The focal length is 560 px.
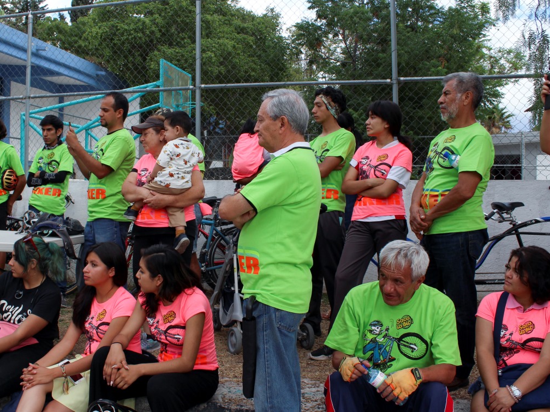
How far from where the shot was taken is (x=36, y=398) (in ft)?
10.5

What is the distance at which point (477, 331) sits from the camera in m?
3.06

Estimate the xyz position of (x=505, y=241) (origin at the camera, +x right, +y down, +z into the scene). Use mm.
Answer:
(2284, 349, 5511)

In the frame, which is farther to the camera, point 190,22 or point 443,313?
point 190,22

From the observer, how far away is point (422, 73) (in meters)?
5.72

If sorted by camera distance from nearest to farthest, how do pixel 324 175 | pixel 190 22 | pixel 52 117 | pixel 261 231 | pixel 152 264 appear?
pixel 261 231
pixel 152 264
pixel 324 175
pixel 52 117
pixel 190 22

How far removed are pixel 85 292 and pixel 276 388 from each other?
174 centimetres

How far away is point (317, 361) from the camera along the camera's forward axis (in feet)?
13.3

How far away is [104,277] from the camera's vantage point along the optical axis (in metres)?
3.61

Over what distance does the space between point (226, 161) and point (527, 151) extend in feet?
10.4

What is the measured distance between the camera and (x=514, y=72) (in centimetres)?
527

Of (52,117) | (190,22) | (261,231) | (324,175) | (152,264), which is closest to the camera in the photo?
(261,231)

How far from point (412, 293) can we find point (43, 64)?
9.63m

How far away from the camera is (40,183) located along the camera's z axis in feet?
18.7

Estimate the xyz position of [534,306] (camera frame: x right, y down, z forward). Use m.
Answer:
(1.41, 0.55, 3.03)

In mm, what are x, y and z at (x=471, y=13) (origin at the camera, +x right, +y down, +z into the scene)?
(2026, -1993, 5746)

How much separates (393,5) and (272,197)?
12.7 ft

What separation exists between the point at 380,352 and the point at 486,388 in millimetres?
584

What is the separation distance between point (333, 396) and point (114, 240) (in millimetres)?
2673

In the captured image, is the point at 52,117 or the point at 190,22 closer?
the point at 52,117

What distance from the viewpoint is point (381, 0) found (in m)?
6.43

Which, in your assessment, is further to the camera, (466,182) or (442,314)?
(466,182)

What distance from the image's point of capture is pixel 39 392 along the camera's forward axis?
10.6 feet
